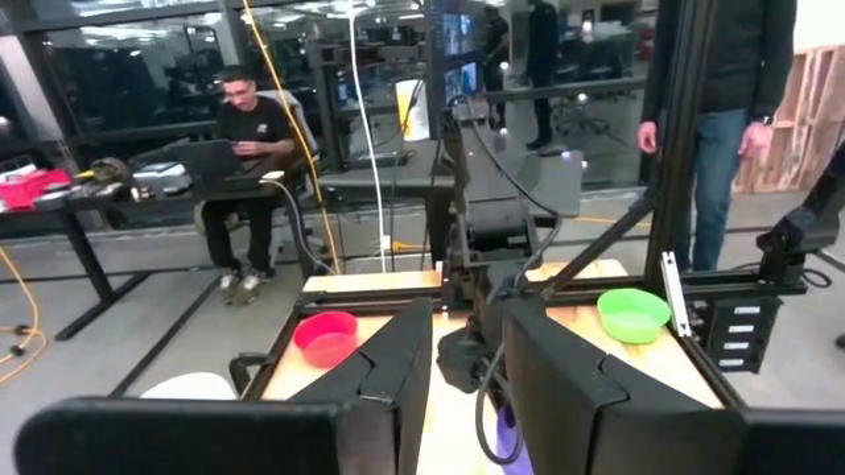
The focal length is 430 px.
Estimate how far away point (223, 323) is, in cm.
245.6
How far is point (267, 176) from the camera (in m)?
2.177
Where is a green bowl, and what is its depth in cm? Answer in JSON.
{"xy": [635, 312], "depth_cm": 82.6}
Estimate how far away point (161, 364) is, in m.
2.157
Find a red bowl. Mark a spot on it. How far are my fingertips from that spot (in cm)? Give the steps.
Where the fingertips would meet: at (466, 316), depth ≈ 11.0 cm
Red bowl: at (326, 331), depth ≈ 83.8 cm
Forward = object depth − fingertip depth = 83.8 − 11.0 = 72.8 cm
Right of the fingertips ≈ -20.6 cm
Down from the fingertips ≈ 15.8 cm
Straight-line distance = √(forward² + right² + down²) = √(72.8² + (-20.6)² + 15.8²) = 77.3 cm
